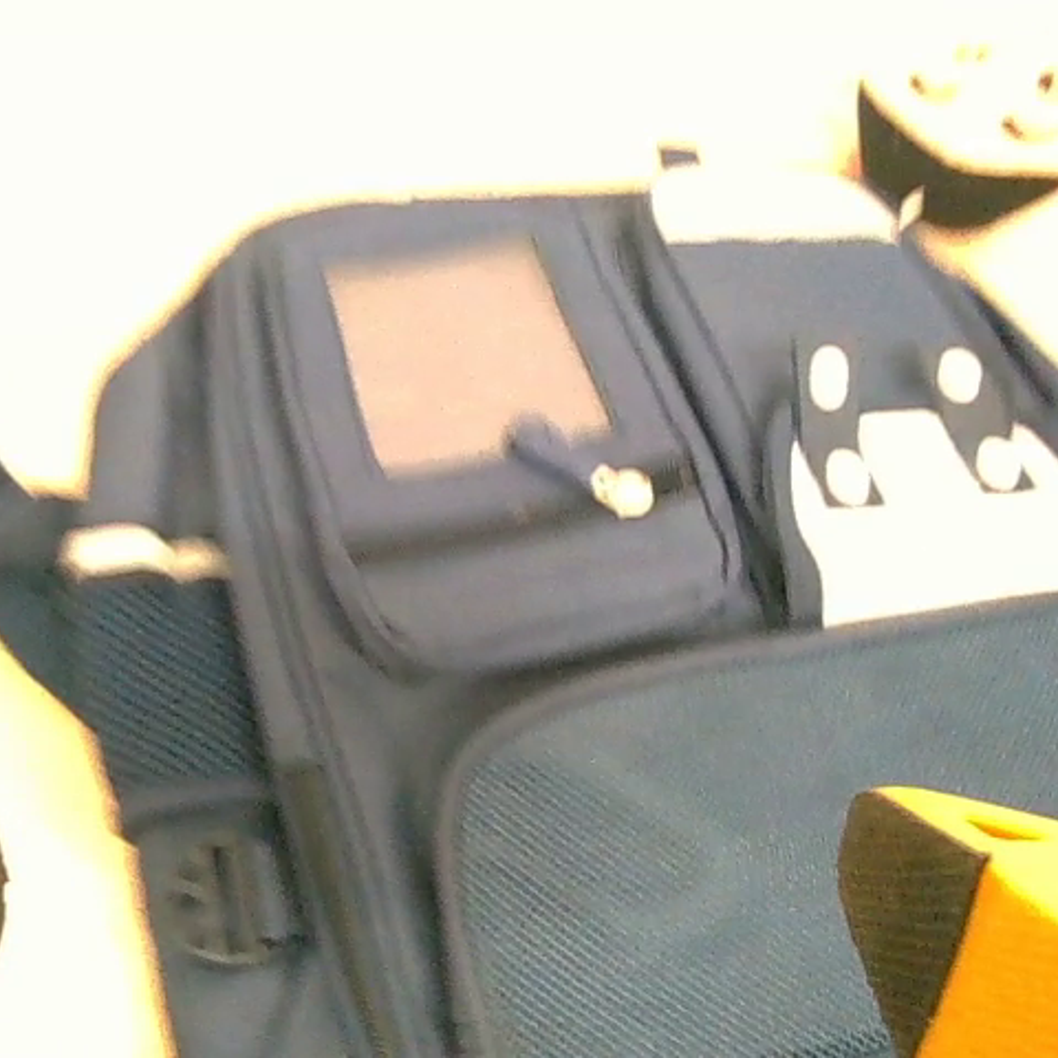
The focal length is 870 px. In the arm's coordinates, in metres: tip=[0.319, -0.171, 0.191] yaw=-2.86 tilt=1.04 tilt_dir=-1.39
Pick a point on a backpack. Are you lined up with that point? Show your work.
Backpack: at (519, 560)
Going straight down, the gripper lands at: (323, 975)
Offset right in the picture ≈ 0.044 m
Offset up in the picture ≈ 0.099 m
Picture right, in the arm's axes = (cos(yaw), sin(yaw)) = (cos(-2.86), sin(-2.86)) = (-0.961, -0.278)
Picture up, in the arm's axes = (-sin(yaw), cos(yaw)) = (0.278, -0.961)
Move = offset right × picture right + offset up × picture up = 0.044 × (-0.961, -0.278) + 0.099 × (0.278, -0.961) = (-0.015, -0.107) m
New position = tip + move = (0.319, -0.171) + (-0.015, -0.107) = (0.304, -0.278) m
Length of the move = √((-0.015)² + (-0.107)²) = 0.108 m
Lined up (within 0.02 m)? 0.108 ≥ 0.02, so no
